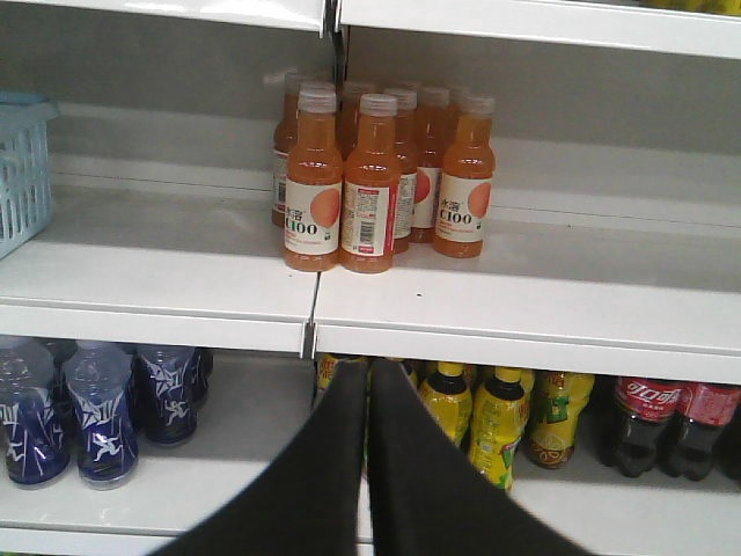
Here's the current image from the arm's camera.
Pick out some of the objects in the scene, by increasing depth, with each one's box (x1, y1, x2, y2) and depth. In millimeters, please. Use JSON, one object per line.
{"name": "orange juice bottle", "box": [284, 89, 343, 271], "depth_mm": 612}
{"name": "orange juice bottle", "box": [340, 94, 402, 273], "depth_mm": 619}
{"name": "orange juice bottle", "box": [384, 88, 419, 254], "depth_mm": 661}
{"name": "orange juice bottle", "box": [337, 81, 375, 160], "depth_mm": 663}
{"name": "dark blue bottle", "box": [63, 341, 138, 489], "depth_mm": 664}
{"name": "yellow bottle", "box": [419, 361, 472, 446], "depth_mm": 679}
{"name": "yellow bottle", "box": [469, 367, 524, 491], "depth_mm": 682}
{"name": "orange juice bottle", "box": [433, 95, 496, 258], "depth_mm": 685}
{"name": "dark blue bottle", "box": [0, 336, 69, 485], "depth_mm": 694}
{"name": "orange juice bottle", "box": [411, 87, 449, 243], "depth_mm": 710}
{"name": "orange juice bottle", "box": [272, 73, 333, 227], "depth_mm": 721}
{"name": "orange juice bottle", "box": [446, 85, 470, 147], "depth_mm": 721}
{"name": "dark blue bottle", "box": [138, 345, 197, 445], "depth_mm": 753}
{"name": "yellow bottle", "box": [527, 372, 594, 469], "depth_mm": 759}
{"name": "cola bottle", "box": [660, 382, 741, 481], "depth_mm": 759}
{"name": "cola bottle", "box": [601, 376, 682, 477], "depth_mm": 762}

